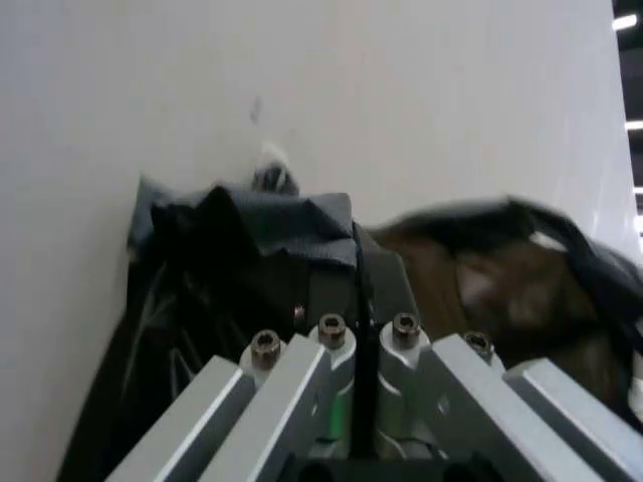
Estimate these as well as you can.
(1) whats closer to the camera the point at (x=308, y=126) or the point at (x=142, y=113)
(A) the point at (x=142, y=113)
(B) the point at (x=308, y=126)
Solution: A
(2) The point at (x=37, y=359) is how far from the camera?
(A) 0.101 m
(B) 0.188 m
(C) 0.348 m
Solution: C
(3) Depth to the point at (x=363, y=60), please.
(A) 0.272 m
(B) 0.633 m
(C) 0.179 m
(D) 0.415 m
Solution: B
